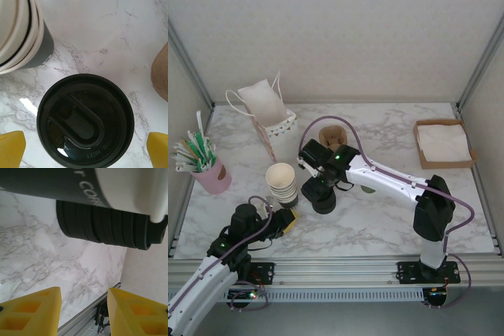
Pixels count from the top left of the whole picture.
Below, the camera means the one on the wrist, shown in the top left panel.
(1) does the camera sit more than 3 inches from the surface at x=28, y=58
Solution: Yes
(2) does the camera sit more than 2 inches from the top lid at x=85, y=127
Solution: Yes
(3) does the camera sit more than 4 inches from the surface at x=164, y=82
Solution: Yes
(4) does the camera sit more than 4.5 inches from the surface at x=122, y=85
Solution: Yes
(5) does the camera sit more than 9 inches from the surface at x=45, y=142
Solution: No
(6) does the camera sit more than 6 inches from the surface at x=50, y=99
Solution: No
